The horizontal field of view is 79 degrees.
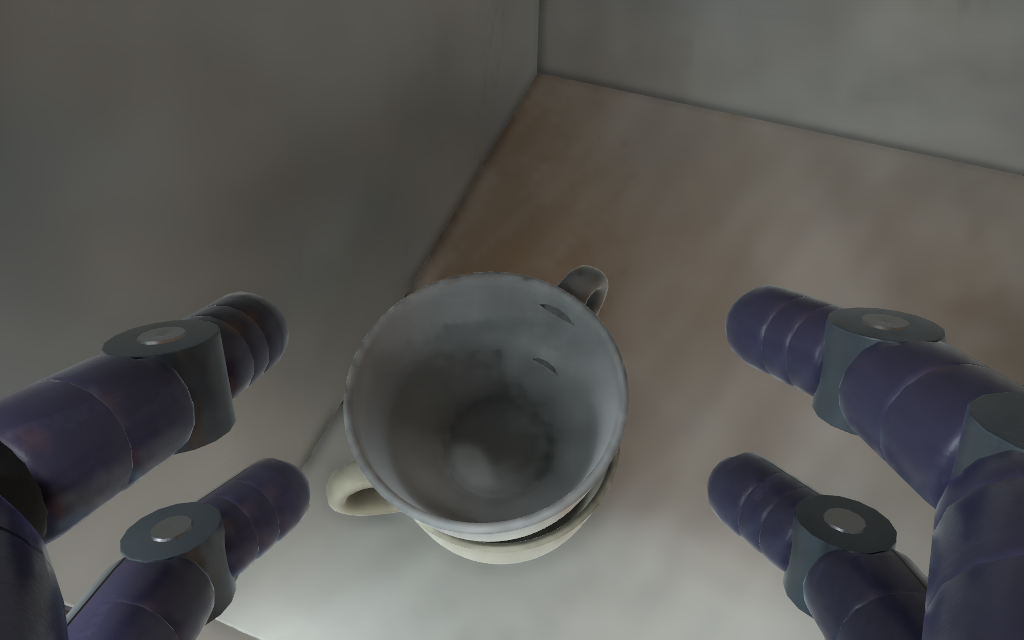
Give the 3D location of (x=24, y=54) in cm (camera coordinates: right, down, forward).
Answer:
(-9.6, -5.2, 12.3)

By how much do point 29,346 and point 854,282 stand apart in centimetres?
36.4

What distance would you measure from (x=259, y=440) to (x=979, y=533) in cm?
23.5

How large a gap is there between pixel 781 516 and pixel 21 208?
0.577ft

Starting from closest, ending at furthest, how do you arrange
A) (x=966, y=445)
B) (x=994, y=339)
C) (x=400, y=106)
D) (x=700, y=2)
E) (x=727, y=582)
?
1. (x=966, y=445)
2. (x=727, y=582)
3. (x=400, y=106)
4. (x=994, y=339)
5. (x=700, y=2)

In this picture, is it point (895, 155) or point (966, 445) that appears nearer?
point (966, 445)

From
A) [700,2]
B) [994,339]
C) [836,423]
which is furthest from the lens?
[700,2]

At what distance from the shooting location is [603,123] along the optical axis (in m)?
0.428

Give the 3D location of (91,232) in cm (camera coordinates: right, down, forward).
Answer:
(-10.0, -2.1, 14.8)

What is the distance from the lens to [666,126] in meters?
0.426

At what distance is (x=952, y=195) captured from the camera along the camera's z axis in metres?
0.385

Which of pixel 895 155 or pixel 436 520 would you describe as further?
pixel 895 155

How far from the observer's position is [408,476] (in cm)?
21.9

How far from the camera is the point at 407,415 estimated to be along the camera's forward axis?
0.232 metres

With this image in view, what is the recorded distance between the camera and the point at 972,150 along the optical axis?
1.302 feet

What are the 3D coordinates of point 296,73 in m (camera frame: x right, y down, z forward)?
(-0.070, -0.080, 0.203)

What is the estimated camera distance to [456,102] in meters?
0.335

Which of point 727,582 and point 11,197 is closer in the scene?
point 11,197

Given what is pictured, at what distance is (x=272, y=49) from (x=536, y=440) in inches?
6.34

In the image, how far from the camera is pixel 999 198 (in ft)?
1.258

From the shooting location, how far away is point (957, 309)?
33.5cm

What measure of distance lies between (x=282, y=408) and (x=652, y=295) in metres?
0.198

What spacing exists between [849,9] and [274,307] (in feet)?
1.230
